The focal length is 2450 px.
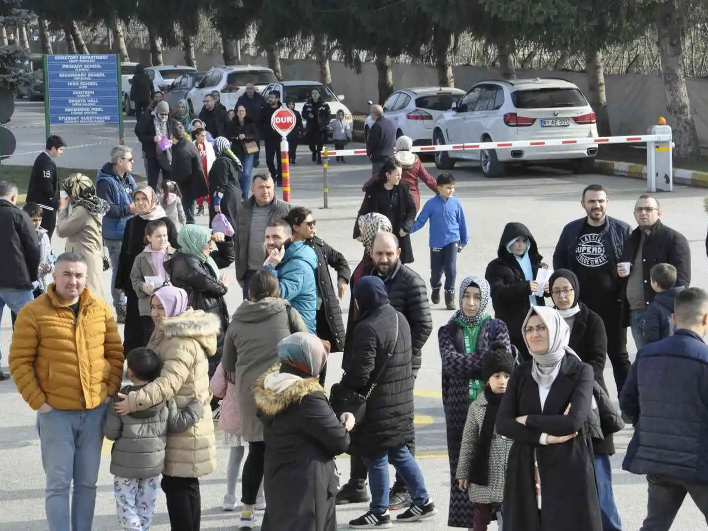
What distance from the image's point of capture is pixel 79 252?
20.4 meters

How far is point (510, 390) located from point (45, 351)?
103 inches

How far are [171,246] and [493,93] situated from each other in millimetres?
27935

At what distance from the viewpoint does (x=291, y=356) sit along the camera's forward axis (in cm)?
1106

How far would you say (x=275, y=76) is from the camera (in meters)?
71.6

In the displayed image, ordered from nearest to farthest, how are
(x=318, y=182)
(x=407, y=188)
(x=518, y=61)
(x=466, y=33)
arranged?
(x=407, y=188), (x=318, y=182), (x=466, y=33), (x=518, y=61)

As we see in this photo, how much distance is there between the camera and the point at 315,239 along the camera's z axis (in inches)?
688

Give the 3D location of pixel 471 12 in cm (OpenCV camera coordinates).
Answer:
(248, -534, 5158)

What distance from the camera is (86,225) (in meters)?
20.5

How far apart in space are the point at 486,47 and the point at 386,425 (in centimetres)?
4609

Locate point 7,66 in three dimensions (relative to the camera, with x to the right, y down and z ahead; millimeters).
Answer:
(-7065, -4055, 49974)

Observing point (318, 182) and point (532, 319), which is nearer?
point (532, 319)

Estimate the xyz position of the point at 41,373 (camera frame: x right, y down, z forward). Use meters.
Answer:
(-1.59, 0.55, 12.45)

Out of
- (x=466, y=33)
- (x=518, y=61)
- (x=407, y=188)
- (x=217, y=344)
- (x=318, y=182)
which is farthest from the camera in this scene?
(x=518, y=61)

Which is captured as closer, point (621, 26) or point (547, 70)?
point (621, 26)

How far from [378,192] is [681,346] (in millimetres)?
13656

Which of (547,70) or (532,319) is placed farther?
(547,70)

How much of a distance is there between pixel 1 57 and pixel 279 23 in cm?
1860

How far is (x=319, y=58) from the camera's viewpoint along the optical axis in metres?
77.1

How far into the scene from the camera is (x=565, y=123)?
44512 millimetres

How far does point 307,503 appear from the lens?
11025 mm

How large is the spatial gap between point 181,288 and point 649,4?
31384mm

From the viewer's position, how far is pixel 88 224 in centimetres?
2050
